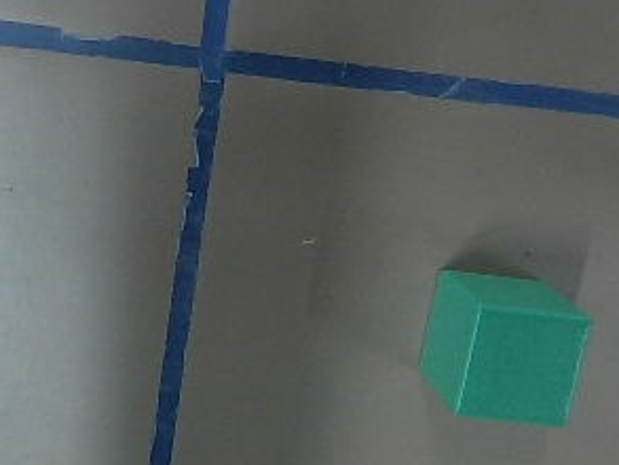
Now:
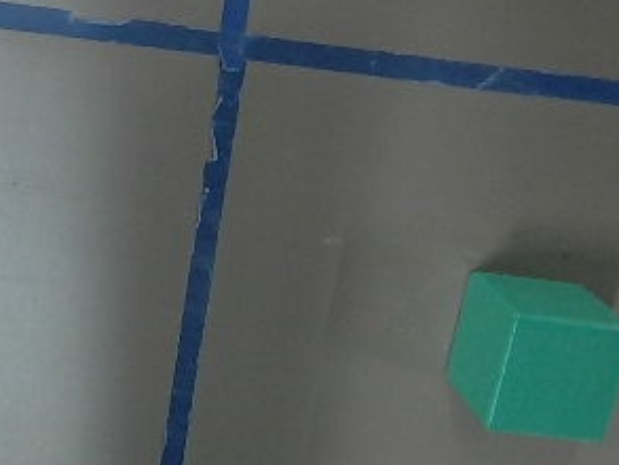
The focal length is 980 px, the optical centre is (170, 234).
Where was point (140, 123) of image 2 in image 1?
[127, 132]
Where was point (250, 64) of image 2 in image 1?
[229, 76]
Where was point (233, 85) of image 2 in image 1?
[213, 96]
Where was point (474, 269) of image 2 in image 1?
[442, 267]
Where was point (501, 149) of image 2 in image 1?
[465, 153]
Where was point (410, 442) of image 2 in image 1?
[388, 435]
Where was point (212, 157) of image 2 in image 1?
[194, 163]
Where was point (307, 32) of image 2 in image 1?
[281, 46]
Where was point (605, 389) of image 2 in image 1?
[565, 376]
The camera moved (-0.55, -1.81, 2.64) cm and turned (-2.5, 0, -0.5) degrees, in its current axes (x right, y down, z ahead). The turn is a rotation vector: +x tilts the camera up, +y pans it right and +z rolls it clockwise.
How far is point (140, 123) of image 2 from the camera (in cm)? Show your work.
In image 1: (127, 132)
Lens distortion: small
With the camera's turn undone = (127, 132) rotated by (2.5, 0, 0.5) degrees = (128, 88)
Parallax in y = 88 - 123 = -35 px
Pixels from centre = 88 - 234 = -146 px
Depth = (focal length * move down - pixels from centre * move ahead) / parallax = (980 * (-1.81) - (-146) * 2.64) / (-35) = (-1773.8 - (-385.44)) / (-35) = -1388.36 / (-35) = 39.7 cm
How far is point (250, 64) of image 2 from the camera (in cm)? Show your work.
In image 1: (229, 76)
Lens distortion: small
With the camera's turn undone = (229, 76) rotated by (2.5, 0, 0.5) degrees = (231, 32)
Parallax in y = 32 - 64 = -32 px
Pixels from centre = 32 - 234 = -202 px
Depth = (focal length * move down - pixels from centre * move ahead) / parallax = (980 * (-1.81) - (-202) * 2.64) / (-32) = (-1773.8 - (-533.28)) / (-32) = -1240.52 / (-32) = 38.8 cm
